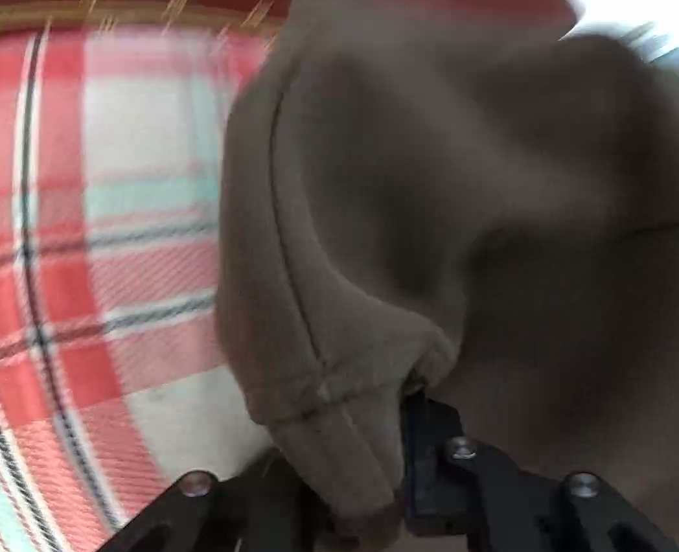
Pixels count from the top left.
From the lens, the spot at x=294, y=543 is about 0.061m away.
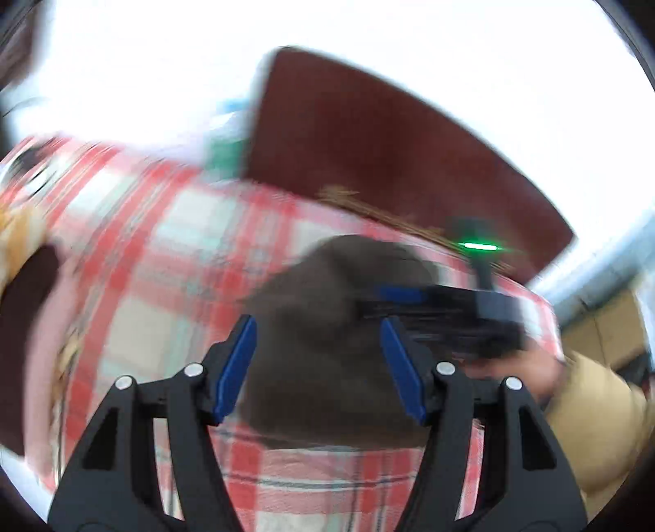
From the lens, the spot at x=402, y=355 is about 0.090m away.
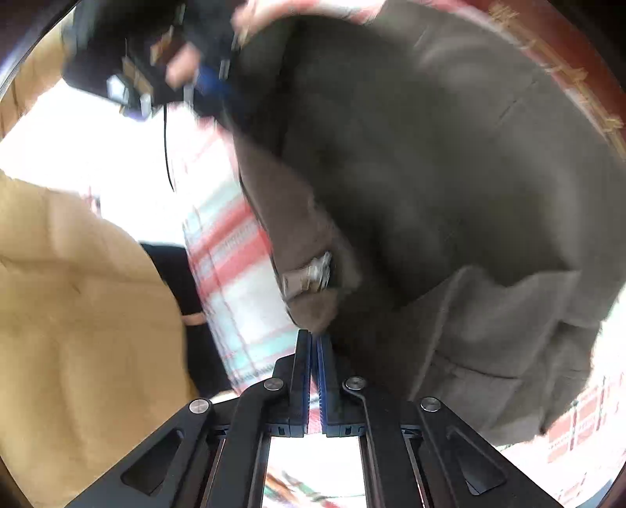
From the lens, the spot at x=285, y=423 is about 0.062m away.
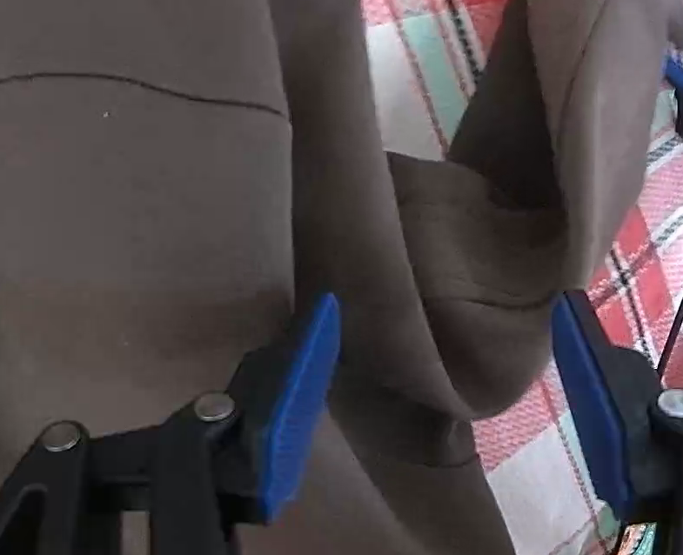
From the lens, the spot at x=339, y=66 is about 0.154m away.
